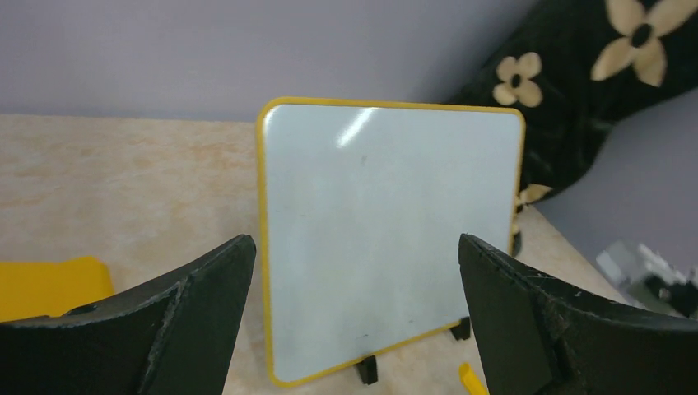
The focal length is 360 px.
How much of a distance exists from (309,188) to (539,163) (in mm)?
498

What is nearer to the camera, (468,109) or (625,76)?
(468,109)

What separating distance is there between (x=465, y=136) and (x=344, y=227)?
17.8 centimetres

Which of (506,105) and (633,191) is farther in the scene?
(633,191)

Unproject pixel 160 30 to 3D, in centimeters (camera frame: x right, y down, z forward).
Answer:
(-28.9, -25.0, 52.5)

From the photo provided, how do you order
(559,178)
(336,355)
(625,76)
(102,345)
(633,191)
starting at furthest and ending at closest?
1. (633,191)
2. (559,178)
3. (625,76)
4. (336,355)
5. (102,345)

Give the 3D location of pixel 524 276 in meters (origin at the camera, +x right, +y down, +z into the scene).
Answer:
(0.046, 0.022, 0.097)

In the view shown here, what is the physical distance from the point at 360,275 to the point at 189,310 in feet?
0.945

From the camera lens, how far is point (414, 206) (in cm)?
39.0

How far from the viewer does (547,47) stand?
603 millimetres

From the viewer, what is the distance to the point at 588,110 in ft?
1.914

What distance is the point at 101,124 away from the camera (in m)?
0.555

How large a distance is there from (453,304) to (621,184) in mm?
524

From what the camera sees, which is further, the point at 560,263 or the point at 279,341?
the point at 560,263

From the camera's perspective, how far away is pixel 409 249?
0.400m

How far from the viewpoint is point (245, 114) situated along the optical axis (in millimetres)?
688

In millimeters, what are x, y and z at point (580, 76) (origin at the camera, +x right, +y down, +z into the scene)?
(368, -198, 574)

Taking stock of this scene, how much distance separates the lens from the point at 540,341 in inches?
3.23

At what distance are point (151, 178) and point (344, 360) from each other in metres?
0.372

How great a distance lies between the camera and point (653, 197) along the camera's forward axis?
0.681m

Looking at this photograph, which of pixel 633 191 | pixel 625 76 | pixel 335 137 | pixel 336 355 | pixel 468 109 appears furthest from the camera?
pixel 633 191

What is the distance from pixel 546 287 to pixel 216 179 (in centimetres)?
53.3

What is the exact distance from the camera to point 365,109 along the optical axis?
335mm
